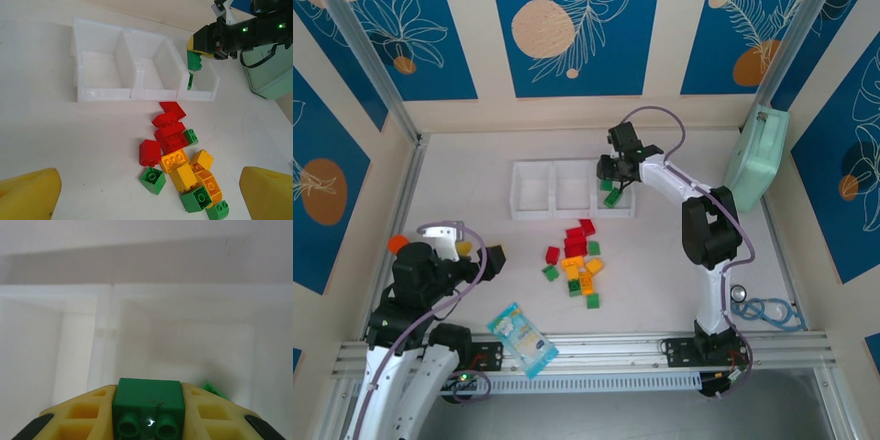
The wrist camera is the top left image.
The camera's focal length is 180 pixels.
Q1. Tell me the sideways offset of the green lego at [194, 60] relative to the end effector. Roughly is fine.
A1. 112 millimeters to the right

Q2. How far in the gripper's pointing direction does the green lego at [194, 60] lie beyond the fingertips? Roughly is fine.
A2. 380 millimeters

